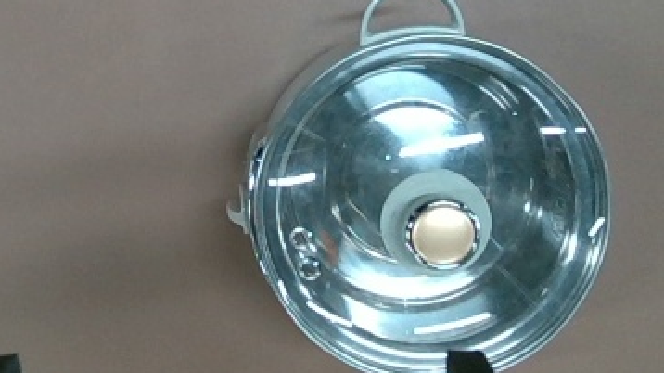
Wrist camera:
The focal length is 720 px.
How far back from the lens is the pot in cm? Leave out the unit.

43.4

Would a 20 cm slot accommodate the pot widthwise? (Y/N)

N

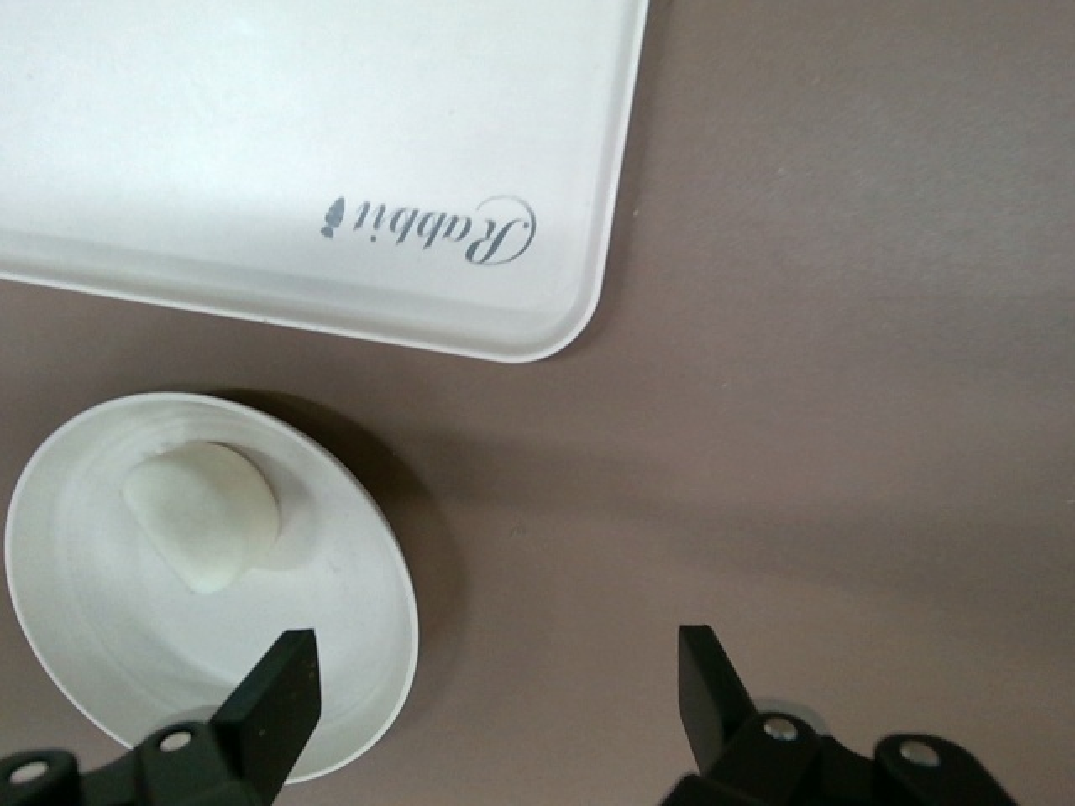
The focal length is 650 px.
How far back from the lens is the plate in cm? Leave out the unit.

32.5

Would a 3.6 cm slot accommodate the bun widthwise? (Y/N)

N

